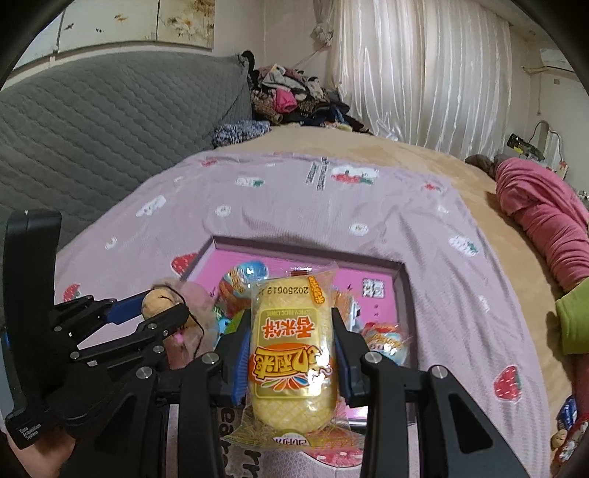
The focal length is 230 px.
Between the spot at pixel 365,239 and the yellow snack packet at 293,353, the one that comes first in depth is the yellow snack packet at 293,353.
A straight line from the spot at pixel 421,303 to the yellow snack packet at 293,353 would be 27.0 cm long.
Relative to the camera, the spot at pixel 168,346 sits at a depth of 21.7 cm.
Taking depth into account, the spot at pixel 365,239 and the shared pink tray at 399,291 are 11.9 cm apart.
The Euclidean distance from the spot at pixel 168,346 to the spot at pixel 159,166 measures 78.5 cm.
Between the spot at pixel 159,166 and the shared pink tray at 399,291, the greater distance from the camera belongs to the spot at pixel 159,166.
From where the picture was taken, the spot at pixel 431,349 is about 22.9 cm away.
